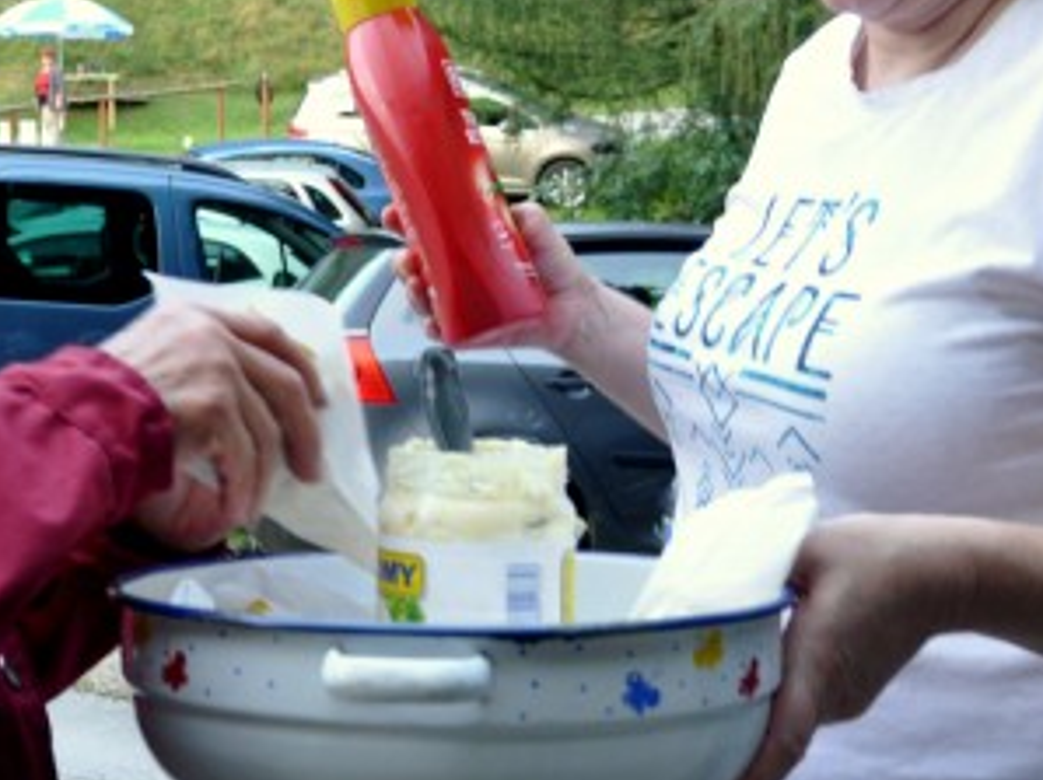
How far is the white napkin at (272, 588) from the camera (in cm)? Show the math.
Edges: (170, 591), (375, 605)
True size ≈ 15.3 cm
Size in pixels = √((375 − 170)² + (605 − 591)²) = 205 px
Focal length ≈ 2360 px
Depth = focal length × true size / size in pixels = 2360 × 15.3 / 205 = 176.1 cm
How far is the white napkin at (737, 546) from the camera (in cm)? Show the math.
Edges: (632, 616), (812, 479)
True size ≈ 14.5 cm
Size in pixels = √((812 − 632)² + (616 − 479)²) = 226 px
Depth = focal length × true size / size in pixels = 2360 × 14.5 / 226 = 151.4 cm
